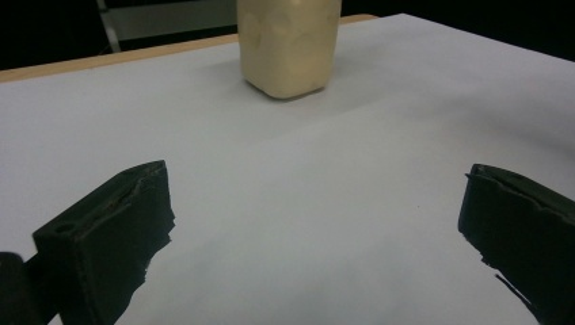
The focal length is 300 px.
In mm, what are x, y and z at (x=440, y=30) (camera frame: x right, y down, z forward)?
(280, -244, 537)

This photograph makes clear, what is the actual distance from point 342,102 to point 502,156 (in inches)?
6.08

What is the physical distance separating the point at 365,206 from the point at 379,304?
0.221ft

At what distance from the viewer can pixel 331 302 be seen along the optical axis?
5.98 inches

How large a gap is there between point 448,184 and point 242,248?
16.2cm

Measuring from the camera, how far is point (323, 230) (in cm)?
18.7

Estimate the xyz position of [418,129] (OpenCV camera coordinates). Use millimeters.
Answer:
(126, -32, 282)

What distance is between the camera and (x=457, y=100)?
1.087 feet

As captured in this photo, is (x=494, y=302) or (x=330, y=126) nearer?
(x=494, y=302)

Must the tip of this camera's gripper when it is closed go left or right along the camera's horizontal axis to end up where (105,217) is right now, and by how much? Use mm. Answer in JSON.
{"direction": "left", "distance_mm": 48}

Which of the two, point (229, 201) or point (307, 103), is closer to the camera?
point (229, 201)

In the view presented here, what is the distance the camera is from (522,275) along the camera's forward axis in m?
0.069

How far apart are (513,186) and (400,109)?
257 mm

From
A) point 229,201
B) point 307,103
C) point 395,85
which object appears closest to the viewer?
point 229,201

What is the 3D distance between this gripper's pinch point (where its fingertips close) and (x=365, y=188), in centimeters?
11.4

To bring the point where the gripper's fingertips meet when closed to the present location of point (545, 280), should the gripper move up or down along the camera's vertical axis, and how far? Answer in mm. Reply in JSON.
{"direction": "down", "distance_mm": 18}

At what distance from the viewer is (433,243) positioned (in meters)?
0.183

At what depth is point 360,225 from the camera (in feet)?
0.628

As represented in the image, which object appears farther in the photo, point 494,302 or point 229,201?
point 229,201

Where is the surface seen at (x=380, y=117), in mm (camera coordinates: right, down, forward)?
(93, -46, 296)

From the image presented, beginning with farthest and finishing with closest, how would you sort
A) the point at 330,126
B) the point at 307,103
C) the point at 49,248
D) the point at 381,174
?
the point at 307,103 → the point at 330,126 → the point at 381,174 → the point at 49,248

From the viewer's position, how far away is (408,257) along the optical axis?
0.174m

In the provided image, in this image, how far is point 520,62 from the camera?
43.0 cm

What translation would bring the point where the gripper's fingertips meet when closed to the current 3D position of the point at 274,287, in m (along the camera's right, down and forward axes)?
(-0.016, 0.059, 0.043)

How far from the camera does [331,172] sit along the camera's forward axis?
229mm

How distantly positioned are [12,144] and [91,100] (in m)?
0.079

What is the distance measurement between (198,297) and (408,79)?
1.126 feet
